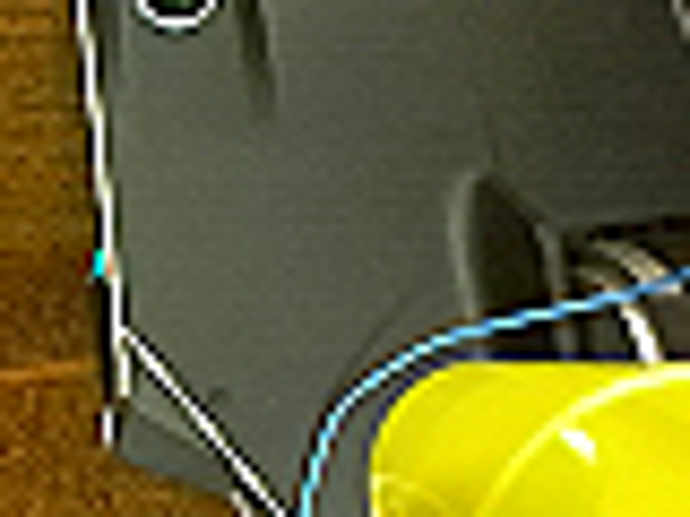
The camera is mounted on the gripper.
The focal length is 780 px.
- Depth order question: does the small yellow bowl at (659, 478) come after point (107, 73) going away from the camera? Yes or no?
- No
- Judging from the image, how far is the small yellow bowl at (659, 478) from point (168, 435)?
- Straight line: 29.3 centimeters.
- I want to know how far point (133, 366) is from point (323, 340).
- I'd say 10.1 centimeters.
- what is distance of point (168, 435) to the camera
- That's 41.3 centimeters.
- I'd like the distance from the camera to point (323, 340).
- About 42.4 centimeters from the camera.
- what depth is point (340, 236) at
- 43.6 centimeters or so.
